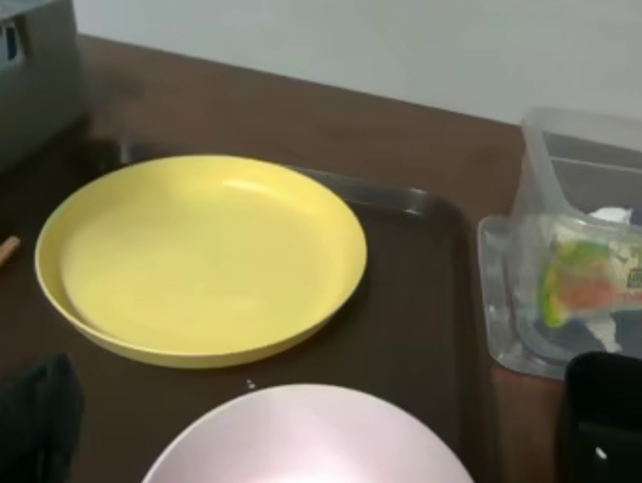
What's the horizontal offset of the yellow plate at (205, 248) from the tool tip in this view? Roughly 10 cm left.
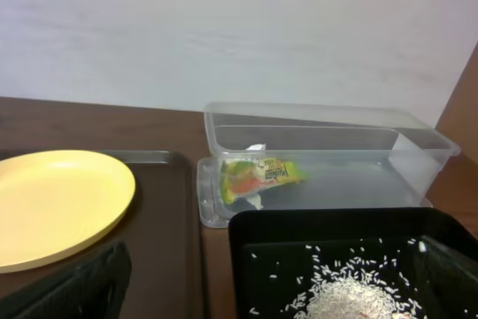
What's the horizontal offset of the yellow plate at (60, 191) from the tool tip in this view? Roughly 24 cm left.
